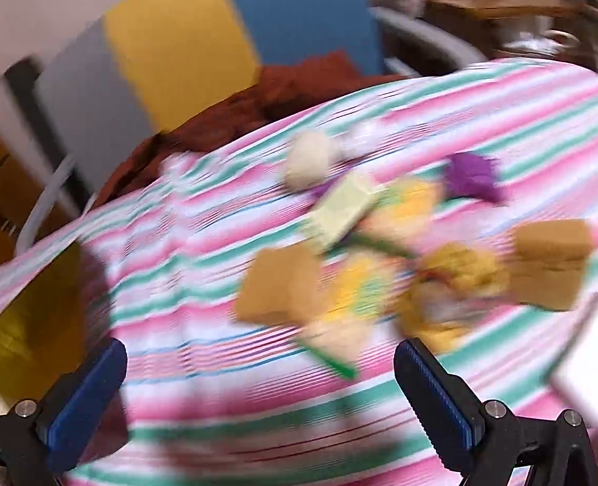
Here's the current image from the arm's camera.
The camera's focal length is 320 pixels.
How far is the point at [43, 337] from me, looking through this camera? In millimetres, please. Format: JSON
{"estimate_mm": 345}
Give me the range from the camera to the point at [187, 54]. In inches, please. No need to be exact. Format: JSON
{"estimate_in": 30}
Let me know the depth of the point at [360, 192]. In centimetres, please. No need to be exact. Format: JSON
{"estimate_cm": 25}
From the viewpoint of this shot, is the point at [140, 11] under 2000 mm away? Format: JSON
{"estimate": true}
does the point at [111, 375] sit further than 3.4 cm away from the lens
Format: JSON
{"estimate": true}
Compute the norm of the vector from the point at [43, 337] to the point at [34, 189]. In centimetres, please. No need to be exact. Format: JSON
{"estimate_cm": 132}
